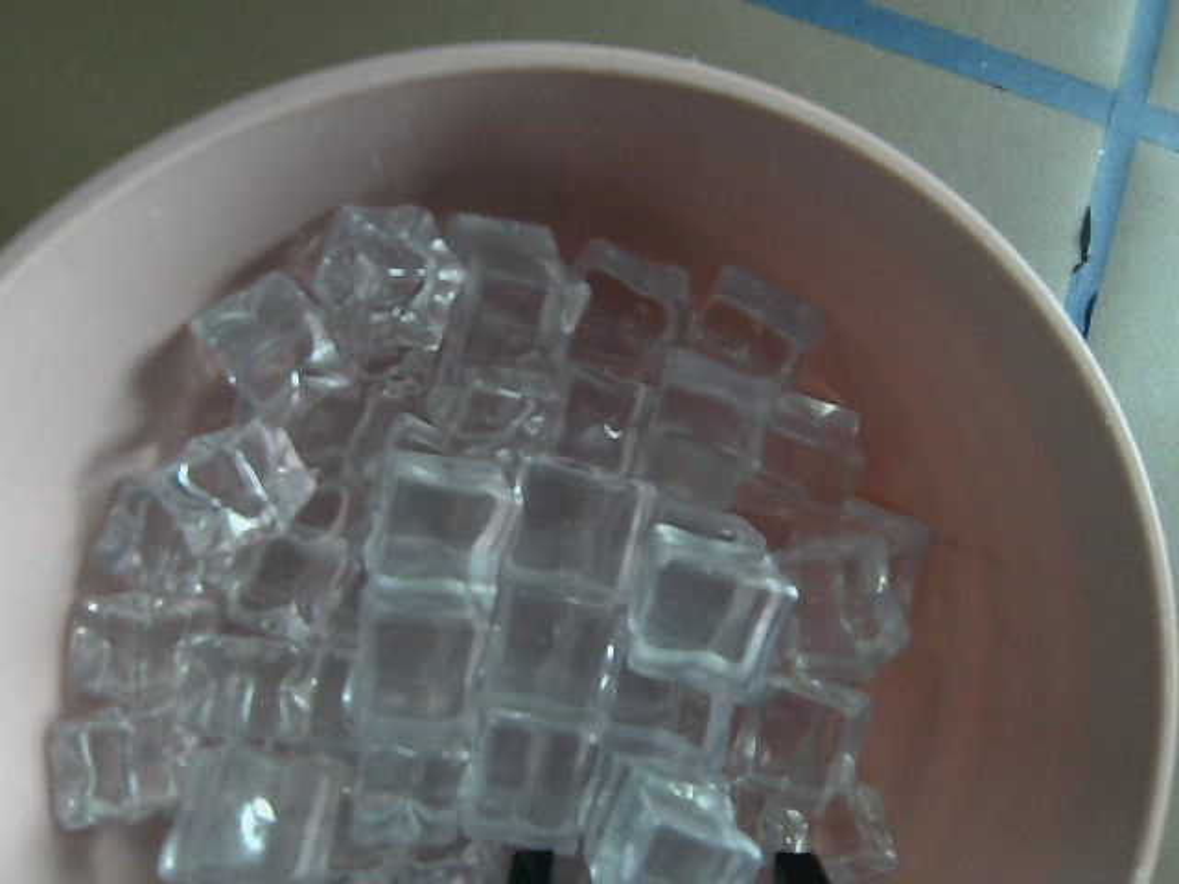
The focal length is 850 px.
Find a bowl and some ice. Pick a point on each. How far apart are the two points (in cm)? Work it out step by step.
Bowl: at (1021, 744), depth: about 16.5 cm
Ice: at (124, 636), depth: about 15.6 cm
Gap across the image: about 17.0 cm
Depth gap = 16.5 - 15.6 = 0.9 cm
Distance = sqrt(gap across the image^2 + depth gap^2) = sqrt(17.0^2 + 0.9^2) = 17.0 cm
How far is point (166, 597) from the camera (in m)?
0.156
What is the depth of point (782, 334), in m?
0.171
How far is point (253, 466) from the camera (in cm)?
15.2
